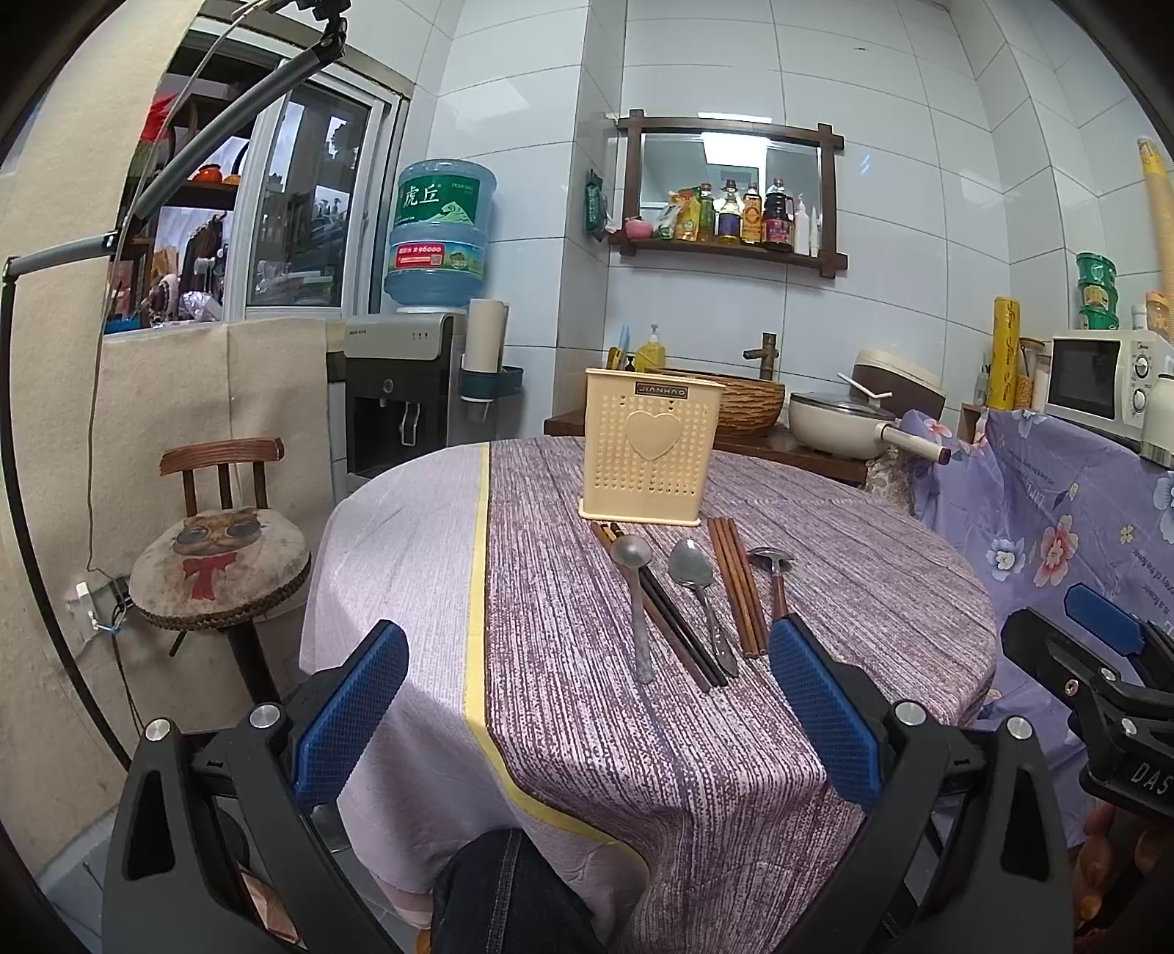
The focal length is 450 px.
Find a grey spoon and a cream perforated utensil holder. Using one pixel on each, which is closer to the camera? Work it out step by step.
Grey spoon: pixel (637, 599), depth ~ 31.7 cm
Cream perforated utensil holder: pixel (646, 448), depth ~ 45.1 cm
Compare the depths: 31.7 < 45.1
Closer: grey spoon
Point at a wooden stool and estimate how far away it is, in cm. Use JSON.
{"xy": [221, 558], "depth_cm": 47.3}
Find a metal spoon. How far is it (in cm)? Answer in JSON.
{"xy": [698, 588], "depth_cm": 34.1}
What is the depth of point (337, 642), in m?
0.275
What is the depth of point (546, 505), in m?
0.505
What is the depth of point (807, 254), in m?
1.105
